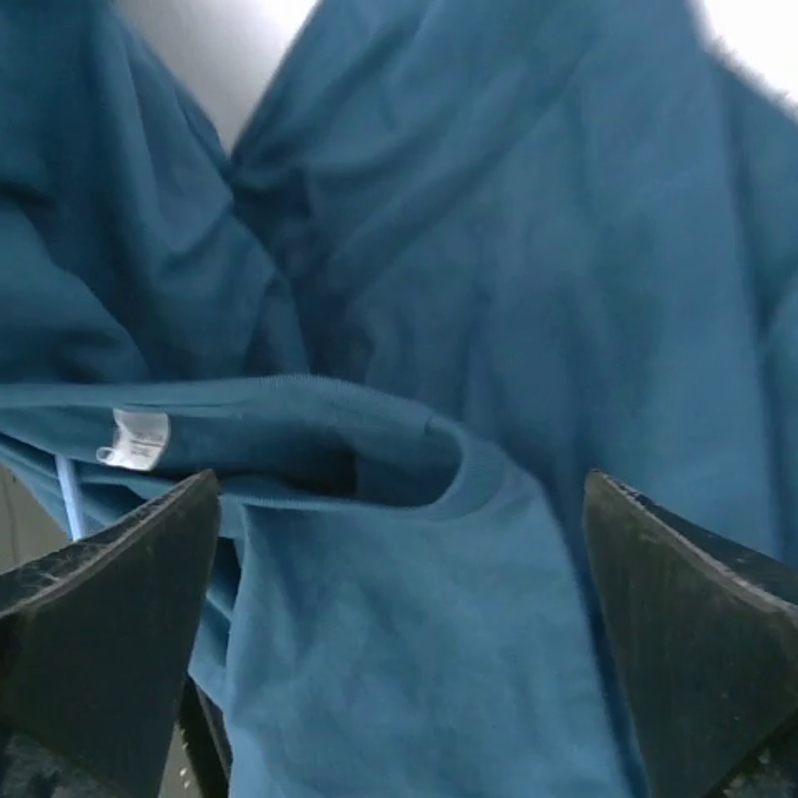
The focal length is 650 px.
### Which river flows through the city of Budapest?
The Danube flows through Budapest.

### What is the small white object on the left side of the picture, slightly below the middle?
A clothing label

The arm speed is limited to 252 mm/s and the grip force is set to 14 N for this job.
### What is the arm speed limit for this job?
The arm speed limit is 252 mm/s.

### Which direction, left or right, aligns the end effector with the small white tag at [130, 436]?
Left

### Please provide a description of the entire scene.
A rumpled blue garment fills most of the view, with its ribbed neckline lying open and a small white label visible inside. Two dark gripper fingers extend inward from the lower left and lower right. Small areas of a pale surface are visible at the top.

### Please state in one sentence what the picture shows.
The picture shows a wrinkled blue garment with an open collar, seen between two dark gripper fingers.

